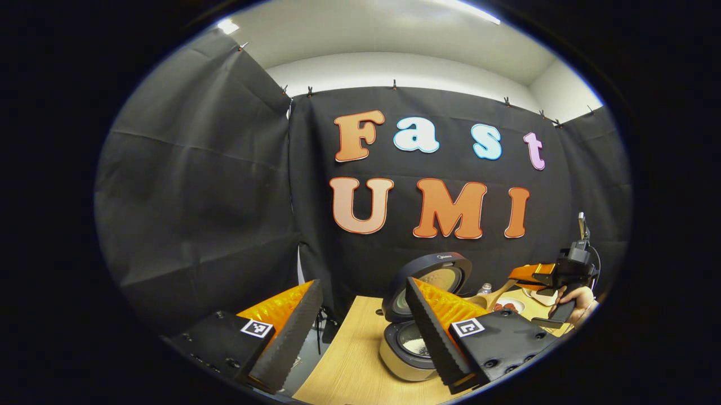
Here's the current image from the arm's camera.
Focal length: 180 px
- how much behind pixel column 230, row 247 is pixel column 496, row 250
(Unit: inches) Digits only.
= 8.9
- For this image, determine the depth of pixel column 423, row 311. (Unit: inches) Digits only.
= 3.8
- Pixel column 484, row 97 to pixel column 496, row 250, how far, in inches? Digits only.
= 41.4
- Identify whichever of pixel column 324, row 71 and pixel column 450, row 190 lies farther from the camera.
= pixel column 324, row 71
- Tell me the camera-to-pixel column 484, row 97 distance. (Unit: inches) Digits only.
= 28.9
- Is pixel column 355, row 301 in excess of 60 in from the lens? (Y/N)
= N.
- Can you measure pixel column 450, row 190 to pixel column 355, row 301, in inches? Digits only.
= 30.7
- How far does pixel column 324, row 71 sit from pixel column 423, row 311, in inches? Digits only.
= 56.8
